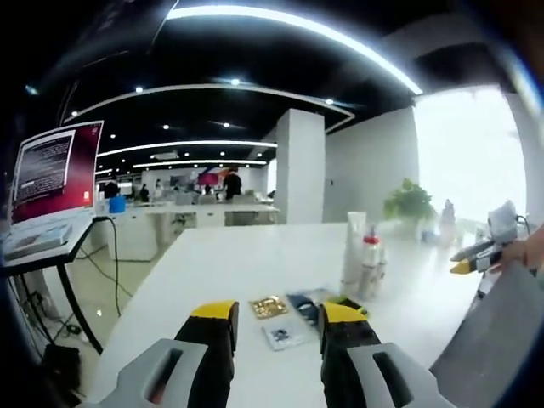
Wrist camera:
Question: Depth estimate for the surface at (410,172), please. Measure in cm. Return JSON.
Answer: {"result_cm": 189}

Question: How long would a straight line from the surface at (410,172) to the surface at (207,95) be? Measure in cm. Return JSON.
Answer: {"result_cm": 336}

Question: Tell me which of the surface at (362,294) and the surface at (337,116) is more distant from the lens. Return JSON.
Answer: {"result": "surface at (337,116)"}

